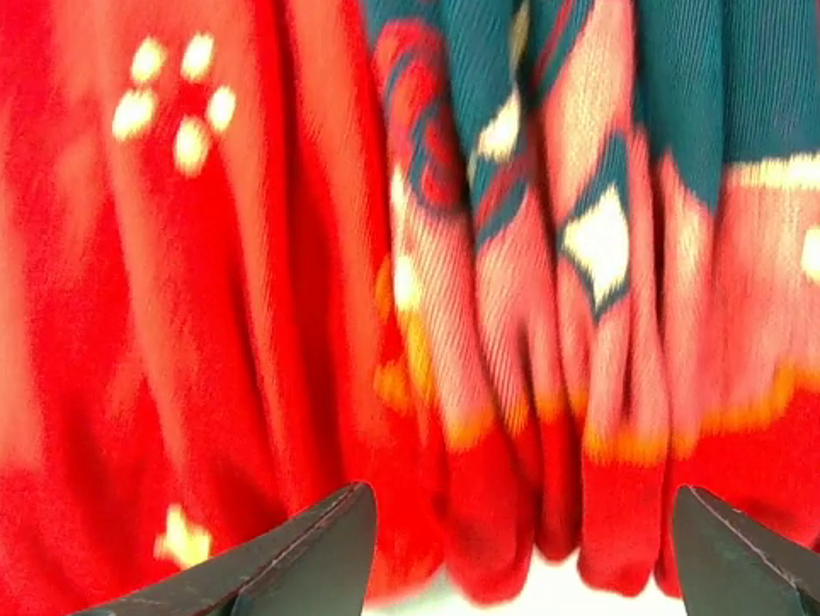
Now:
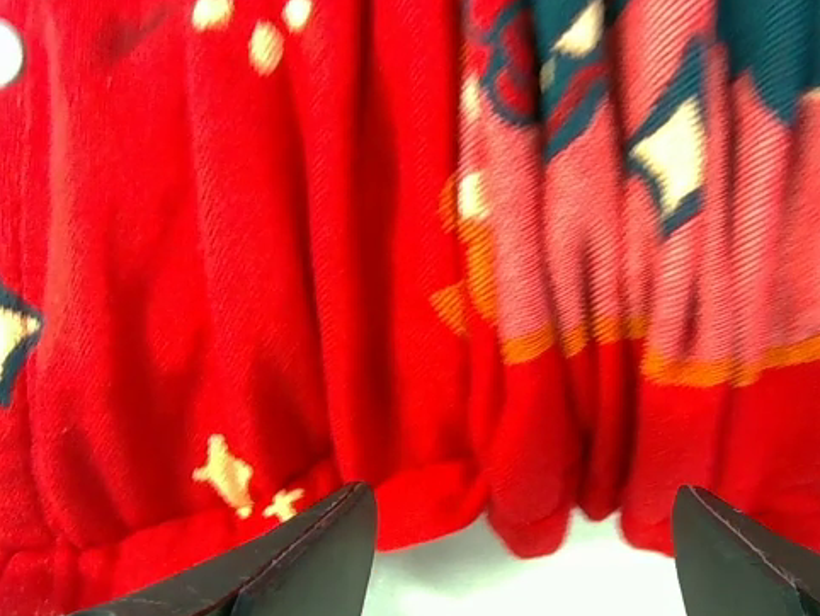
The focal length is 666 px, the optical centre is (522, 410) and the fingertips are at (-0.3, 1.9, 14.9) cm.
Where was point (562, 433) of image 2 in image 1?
[513, 494]
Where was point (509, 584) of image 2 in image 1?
out of view
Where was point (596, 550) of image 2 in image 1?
[548, 602]
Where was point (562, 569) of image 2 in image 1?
out of view
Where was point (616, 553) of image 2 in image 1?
[568, 604]
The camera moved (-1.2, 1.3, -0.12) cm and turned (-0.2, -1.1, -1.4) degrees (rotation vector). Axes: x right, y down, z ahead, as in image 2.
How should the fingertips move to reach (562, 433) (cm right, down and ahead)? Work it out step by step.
Same point in image 1: (513, 494)
Lens distortion: small
Without the rotation = (513, 494) rotated by (0.2, 1.1, 1.4) degrees = (524, 492)
Disparity in y = 492 - 433 = 59 px
Pixels from centre = 492 - 410 = 82 px
Depth = (focal length * move down - pixels from centre * move ahead) / disparity = (666 * 1.3 - 82 * (-0.12)) / 59 = (865.8 - (-9.84)) / 59 = 875.64 / 59 = 14.8 cm
Right of the camera = (x - centre x) * depth / focal length = (562 - 522) * 14.8 / 666 = 0.9 cm
Down from the camera = (y - centre y) * depth / focal length = (433 - 410) * 14.8 / 666 = 0.5 cm
From the fingertips = (right, down, depth) - fingertips = (0.9, 0.5, 14.8) - (-0.3, 1.9, 14.9) = (1.2, -1.4, -0.1) cm
Is that point where the fingertips would close? maybe
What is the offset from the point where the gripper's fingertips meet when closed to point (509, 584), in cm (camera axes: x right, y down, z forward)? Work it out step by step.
Same point in image 1: out of view, so can't triangulate
Depth ~ 23.7 cm
Right of the camera = (x - centre x) * depth / focal length = (509 - 522) * 23.7 / 666 = -0.5 cm
Down from the camera = (y - centre y) * depth / focal length = (584 - 410) * 23.7 / 666 = 6.2 cm
From the fingertips = (right, down, depth) - fingertips = (-0.5, 6.2, 23.7) - (-0.3, 1.9, 14.9) = (-0.2, 4.3, 8.8) cm
Is that point where the fingertips would close? no
